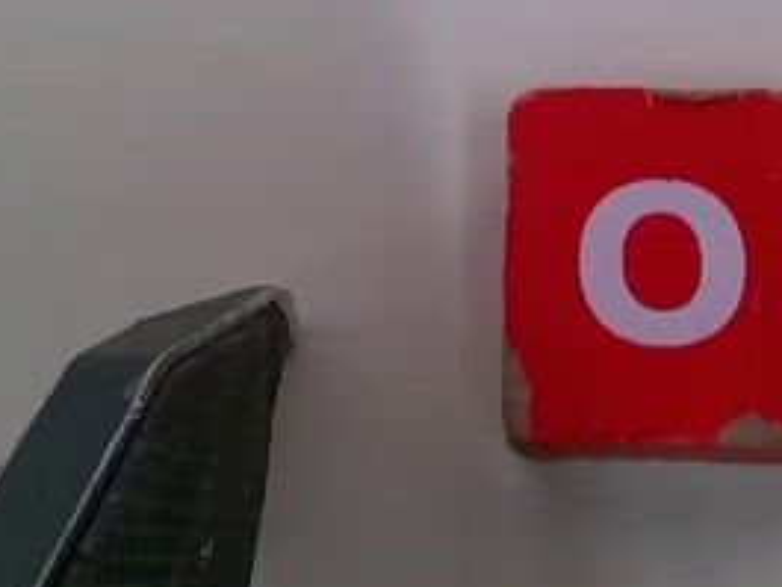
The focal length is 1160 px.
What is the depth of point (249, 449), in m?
0.093
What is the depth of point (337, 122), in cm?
11.2
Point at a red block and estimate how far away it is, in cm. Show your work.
Position in the image: (694, 231)
Edges: (702, 92), (702, 455)
Size in pixels = 455 - 92 = 363 px
Actual size ~ 3.1 cm
Distance from the camera = focal length * actual size / size in pixels = 1160 * 3.1 / 363 = 9.9 cm
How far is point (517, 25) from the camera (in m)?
0.115
